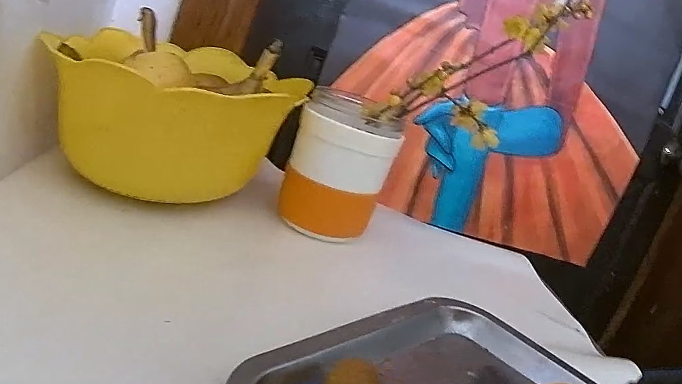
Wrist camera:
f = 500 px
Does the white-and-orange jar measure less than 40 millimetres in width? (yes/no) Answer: No.
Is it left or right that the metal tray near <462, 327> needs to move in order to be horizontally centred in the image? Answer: Left.
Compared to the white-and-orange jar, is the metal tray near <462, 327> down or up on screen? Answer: Down.
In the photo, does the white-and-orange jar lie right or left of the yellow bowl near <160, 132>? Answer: Right.
